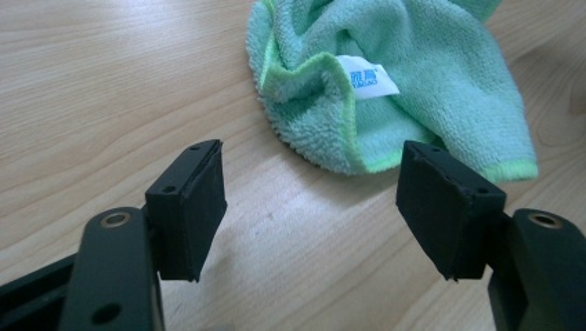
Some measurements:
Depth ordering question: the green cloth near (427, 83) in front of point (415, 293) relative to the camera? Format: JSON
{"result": false}
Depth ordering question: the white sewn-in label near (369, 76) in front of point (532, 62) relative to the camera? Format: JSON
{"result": true}
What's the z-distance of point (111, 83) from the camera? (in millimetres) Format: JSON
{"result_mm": 162}
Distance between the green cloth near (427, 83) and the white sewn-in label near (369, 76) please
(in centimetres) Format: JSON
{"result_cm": 2.9}
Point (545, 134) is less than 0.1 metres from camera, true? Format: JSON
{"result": false}
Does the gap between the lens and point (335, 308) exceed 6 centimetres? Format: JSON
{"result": true}
